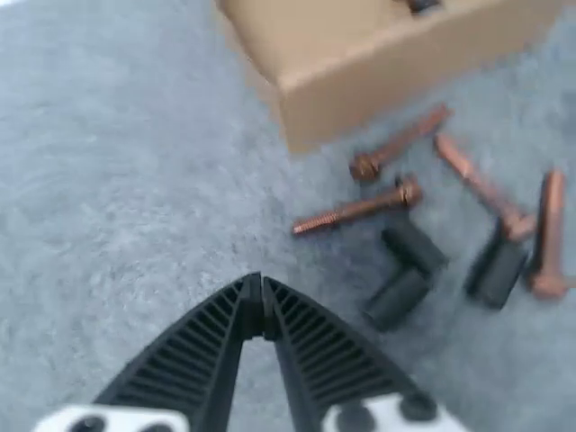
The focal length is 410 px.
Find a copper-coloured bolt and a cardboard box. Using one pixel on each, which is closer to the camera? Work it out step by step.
Copper-coloured bolt: at (405, 193), depth ≈ 22.9 cm
Cardboard box: at (330, 63), depth ≈ 20.1 cm
Comparison: 20.1 < 22.9
Closer to the camera: cardboard box
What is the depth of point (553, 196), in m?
0.223
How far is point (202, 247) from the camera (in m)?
0.246
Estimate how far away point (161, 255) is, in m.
0.247
